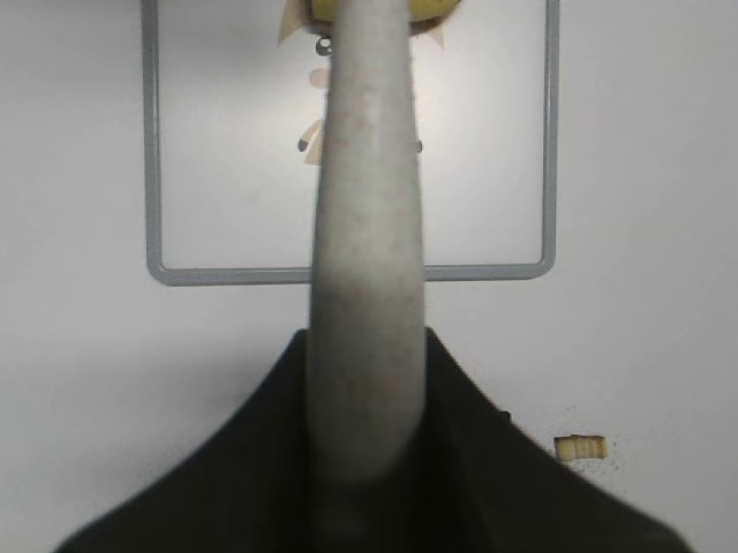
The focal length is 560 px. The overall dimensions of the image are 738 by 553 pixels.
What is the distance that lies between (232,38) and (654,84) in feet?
0.775

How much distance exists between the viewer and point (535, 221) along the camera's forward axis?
0.320 m

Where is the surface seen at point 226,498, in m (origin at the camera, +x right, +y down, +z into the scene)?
(-0.017, 0.028, 0.066)

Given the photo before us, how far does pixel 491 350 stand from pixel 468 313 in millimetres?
26

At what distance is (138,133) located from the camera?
305 mm

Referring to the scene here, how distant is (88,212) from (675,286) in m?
0.333

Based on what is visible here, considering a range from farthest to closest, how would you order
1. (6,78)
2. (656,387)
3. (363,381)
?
(656,387)
(6,78)
(363,381)

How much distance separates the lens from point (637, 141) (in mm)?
326

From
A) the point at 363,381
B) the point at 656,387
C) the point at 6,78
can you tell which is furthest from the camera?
the point at 656,387

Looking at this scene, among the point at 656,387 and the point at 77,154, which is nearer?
the point at 77,154

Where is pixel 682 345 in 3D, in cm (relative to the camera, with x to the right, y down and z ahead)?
(18.3, 5.3, 33.6)

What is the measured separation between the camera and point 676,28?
323 millimetres

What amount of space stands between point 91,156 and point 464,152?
201 mm

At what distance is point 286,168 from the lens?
0.308 meters

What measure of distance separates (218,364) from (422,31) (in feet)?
0.705

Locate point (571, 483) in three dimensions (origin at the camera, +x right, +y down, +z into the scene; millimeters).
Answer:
(24, 27, 68)

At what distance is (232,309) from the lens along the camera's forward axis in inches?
12.40

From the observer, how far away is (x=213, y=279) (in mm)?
308

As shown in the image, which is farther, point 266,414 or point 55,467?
point 55,467

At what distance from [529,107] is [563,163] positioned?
0.037m

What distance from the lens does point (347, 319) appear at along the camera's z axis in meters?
0.087

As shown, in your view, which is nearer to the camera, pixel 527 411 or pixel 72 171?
pixel 72 171

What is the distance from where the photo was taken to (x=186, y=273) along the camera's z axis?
306mm
